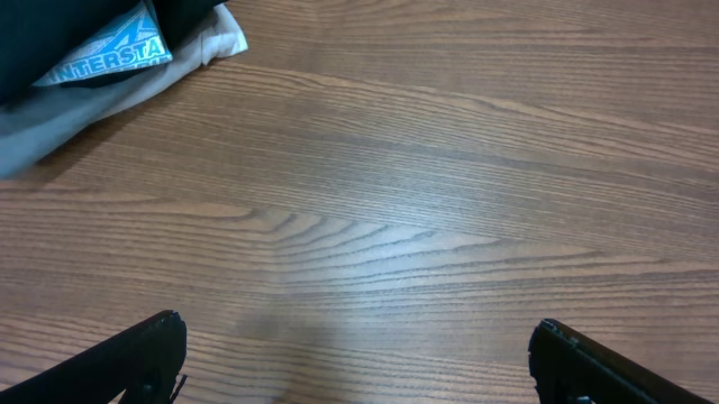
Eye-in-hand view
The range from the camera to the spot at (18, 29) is 24.0 cm.
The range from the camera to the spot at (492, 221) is 37.8 cm.
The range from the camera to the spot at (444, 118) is 40.4 cm.
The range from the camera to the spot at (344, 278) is 35.0 cm.
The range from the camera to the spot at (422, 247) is 36.4 cm.
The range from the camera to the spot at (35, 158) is 31.0 cm.
